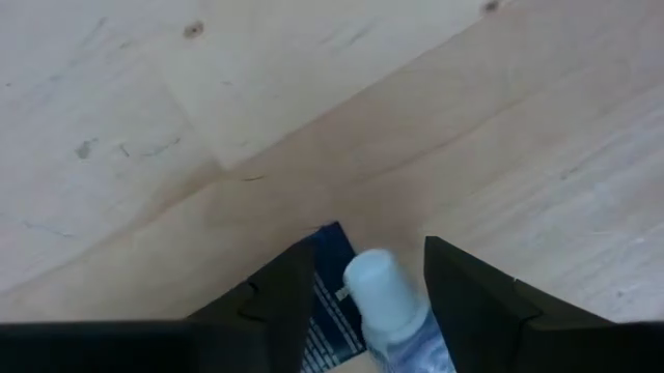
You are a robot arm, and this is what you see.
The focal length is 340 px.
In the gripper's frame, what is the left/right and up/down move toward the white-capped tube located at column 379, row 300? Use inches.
0.1 inches right and 0.4 inches down
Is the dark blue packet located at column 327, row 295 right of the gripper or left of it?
left
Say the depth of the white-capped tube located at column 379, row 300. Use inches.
3.9 inches
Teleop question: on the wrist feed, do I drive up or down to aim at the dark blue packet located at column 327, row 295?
down
